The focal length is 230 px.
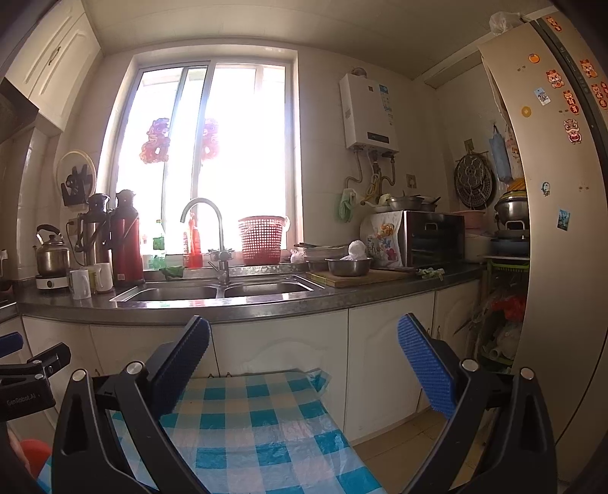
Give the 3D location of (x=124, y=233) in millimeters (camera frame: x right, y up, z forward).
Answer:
(-756, 78, 761)

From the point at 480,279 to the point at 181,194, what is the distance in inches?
64.05

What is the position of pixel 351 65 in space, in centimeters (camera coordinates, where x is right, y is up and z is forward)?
(33.4, 135.1, 127.2)

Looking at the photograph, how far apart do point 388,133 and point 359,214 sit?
0.546 m

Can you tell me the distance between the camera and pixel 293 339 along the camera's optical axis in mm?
638

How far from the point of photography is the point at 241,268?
1071mm

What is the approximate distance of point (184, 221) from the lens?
0.783 m

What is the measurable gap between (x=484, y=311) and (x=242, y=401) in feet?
3.496

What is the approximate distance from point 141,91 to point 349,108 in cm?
137.8

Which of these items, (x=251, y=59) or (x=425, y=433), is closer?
(x=425, y=433)

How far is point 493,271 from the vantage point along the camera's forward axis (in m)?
0.898

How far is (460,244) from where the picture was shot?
3.541 ft

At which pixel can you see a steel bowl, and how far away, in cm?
(348, 266), 83.8 cm

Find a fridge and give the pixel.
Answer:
[551, 228]

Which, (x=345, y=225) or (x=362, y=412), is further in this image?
(x=345, y=225)

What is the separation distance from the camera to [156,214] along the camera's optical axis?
1074 millimetres

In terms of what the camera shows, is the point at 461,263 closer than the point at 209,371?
No

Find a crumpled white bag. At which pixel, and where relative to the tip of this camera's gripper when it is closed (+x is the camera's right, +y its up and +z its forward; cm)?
[357,248], offset (18.5, 4.9, 70.7)

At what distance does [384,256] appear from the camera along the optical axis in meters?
1.065

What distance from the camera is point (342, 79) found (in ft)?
3.925
